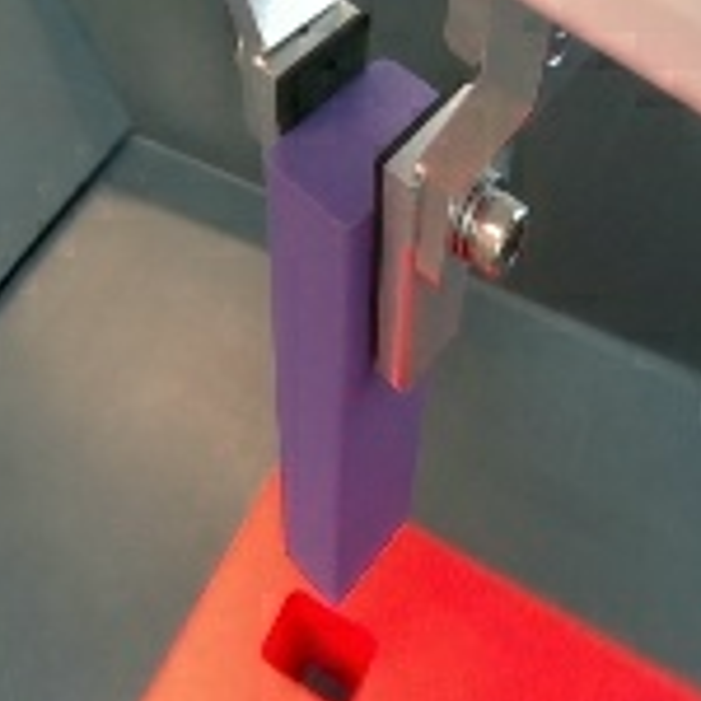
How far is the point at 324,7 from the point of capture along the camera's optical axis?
0.448 feet

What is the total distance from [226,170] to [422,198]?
0.362 metres

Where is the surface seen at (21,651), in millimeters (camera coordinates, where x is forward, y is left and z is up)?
(307, 145, -99)

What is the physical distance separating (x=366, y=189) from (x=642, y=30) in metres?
0.064

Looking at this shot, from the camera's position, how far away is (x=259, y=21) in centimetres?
12.9

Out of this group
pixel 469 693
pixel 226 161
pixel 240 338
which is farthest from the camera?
pixel 226 161

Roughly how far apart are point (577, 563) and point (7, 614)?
25.6cm

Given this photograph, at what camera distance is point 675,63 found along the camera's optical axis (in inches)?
2.75

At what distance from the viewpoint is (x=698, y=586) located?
31.3 cm

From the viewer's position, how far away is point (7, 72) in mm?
444

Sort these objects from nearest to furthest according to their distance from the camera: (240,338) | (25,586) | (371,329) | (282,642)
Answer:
(371,329) < (282,642) < (25,586) < (240,338)

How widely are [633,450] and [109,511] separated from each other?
251 mm

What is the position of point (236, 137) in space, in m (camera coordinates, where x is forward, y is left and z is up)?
(0.450, 0.070, 0.096)

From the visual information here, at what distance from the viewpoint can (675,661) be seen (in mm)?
297

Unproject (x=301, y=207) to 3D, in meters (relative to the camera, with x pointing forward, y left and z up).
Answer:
(0.132, 0.009, 0.019)

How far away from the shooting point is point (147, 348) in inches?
15.53

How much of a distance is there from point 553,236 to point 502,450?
8.8cm

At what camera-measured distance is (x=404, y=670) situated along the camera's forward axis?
0.247 metres

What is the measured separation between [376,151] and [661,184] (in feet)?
0.814

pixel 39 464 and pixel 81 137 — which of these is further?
pixel 81 137

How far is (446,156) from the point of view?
0.379 ft

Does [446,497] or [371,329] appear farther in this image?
[446,497]
